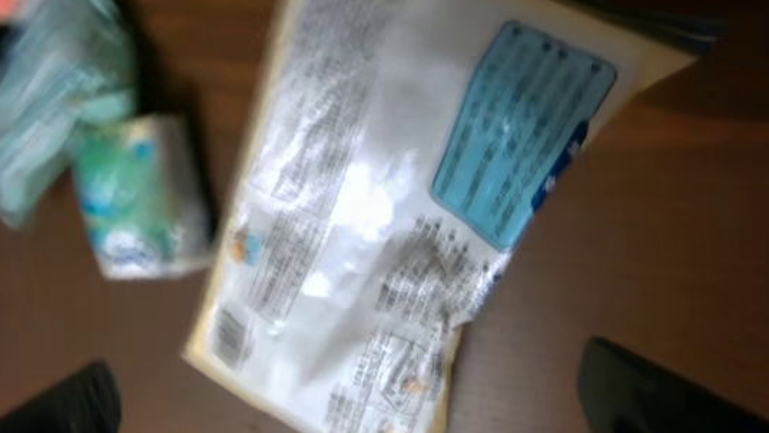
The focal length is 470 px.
**Question:** Planning a pinch grasp: is the teal packet at pixel [133, 167] narrower than the 10 centimetres finger gap? Yes or no?
**Answer:** Yes

**Question:** Guess how far the teal packet at pixel [133, 167] is from the lens.
**Answer:** Around 20 centimetres

